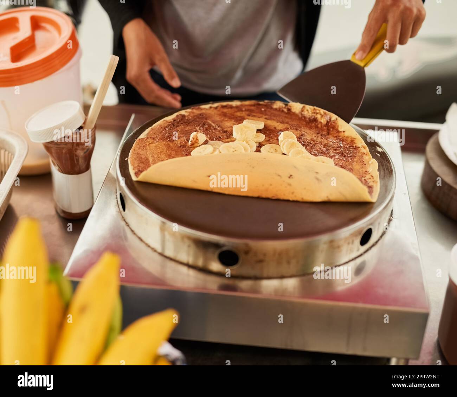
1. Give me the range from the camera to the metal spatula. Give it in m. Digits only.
1.212
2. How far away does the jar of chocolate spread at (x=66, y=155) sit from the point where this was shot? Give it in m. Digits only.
1.080
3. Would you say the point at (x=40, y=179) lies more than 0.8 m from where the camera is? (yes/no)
Yes.
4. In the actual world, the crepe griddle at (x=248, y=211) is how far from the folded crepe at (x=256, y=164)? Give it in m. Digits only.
0.070
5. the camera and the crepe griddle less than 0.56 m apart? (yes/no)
No.
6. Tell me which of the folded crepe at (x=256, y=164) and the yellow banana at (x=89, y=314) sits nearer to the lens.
yellow banana
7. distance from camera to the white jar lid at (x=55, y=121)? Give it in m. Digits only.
1.054
